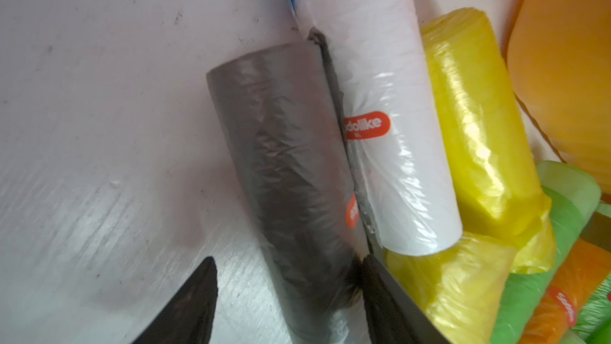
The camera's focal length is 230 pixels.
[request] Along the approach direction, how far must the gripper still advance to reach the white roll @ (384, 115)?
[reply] Roughly 2.6 centimeters
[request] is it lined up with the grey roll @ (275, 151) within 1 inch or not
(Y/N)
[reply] N
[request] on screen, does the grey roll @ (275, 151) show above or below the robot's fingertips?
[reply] Above
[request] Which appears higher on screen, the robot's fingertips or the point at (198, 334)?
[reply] The robot's fingertips
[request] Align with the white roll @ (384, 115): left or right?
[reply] Right
